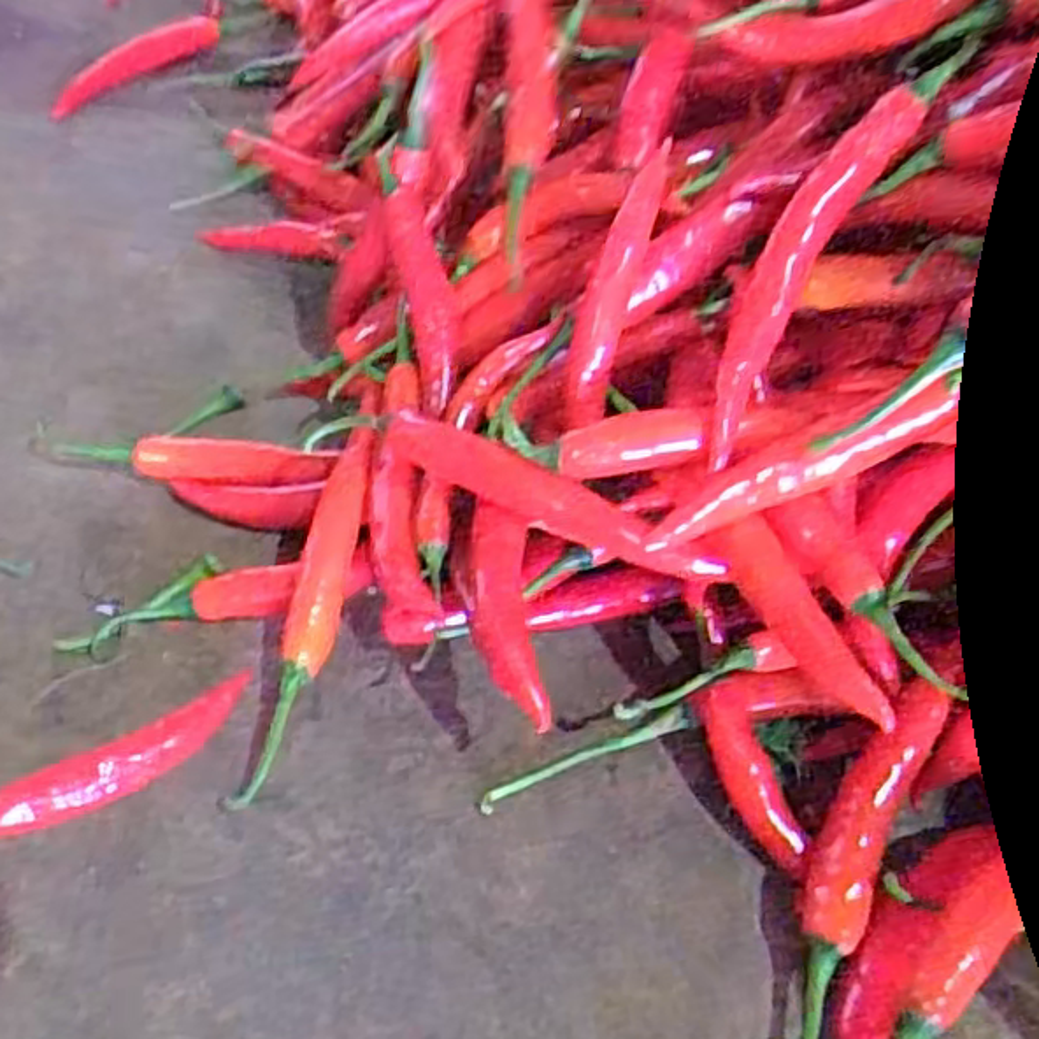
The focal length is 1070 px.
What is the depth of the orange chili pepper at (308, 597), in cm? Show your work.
Endpoints: (365, 424), (251, 800)
Actual size ≈ 15.0 cm
Apparent size = √((365 - 251)² + (800 - 424)²) = 393 px
Depth = focal length · actual size / apparent size = 1070 · 15.0 / 393 = 40.8 cm
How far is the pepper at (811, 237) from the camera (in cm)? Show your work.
Endpoints: (959, 52), (712, 471)
Actual size ≈ 17.1 cm
Apparent size = √((959 - 712)² + (471 - 52)²) = 486 px
Depth = focal length · actual size / apparent size = 1070 · 17.1 / 486 = 37.6 cm
